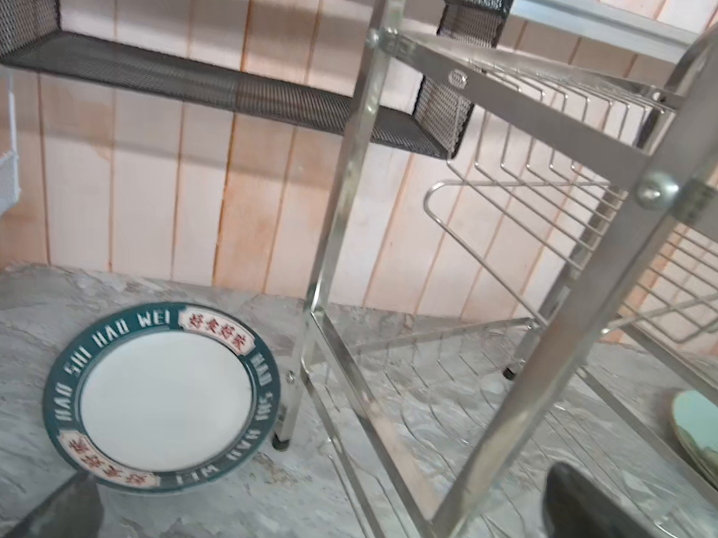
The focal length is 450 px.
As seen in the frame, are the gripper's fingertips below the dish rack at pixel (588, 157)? Yes
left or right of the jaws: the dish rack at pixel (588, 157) Right
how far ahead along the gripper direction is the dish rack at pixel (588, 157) Approximately 0.081 m
